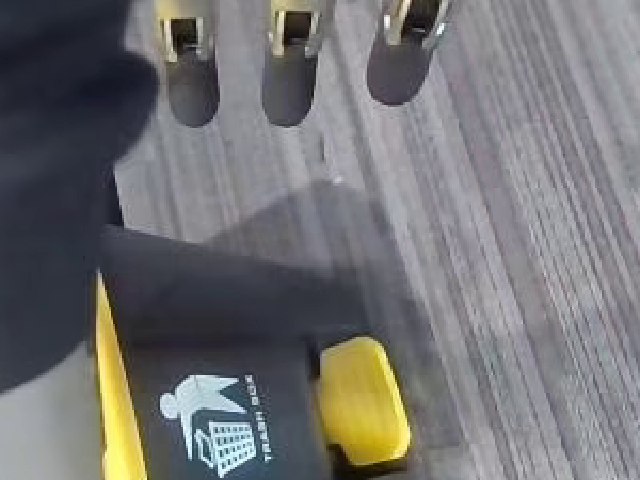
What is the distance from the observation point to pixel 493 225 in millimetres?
657

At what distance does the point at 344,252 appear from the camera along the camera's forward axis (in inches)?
28.80

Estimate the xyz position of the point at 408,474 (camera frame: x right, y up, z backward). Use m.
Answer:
(0.085, -0.232, -0.649)

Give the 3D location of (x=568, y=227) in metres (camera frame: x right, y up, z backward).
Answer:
(0.217, 0.010, -0.628)

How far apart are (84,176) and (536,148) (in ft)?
2.10

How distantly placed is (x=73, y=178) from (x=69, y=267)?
0.033 feet

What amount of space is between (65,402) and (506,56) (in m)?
0.68

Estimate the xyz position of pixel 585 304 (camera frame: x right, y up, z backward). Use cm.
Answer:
(22.6, -5.7, -60.9)

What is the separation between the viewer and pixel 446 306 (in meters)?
0.66

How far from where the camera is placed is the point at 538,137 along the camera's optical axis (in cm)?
65.5

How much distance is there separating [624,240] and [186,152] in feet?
1.77

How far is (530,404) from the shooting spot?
0.61 meters

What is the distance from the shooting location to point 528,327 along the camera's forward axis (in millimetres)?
626

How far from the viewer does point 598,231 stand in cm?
61.6

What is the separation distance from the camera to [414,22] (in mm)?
153

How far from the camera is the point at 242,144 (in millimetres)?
838

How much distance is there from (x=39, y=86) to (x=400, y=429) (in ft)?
2.08
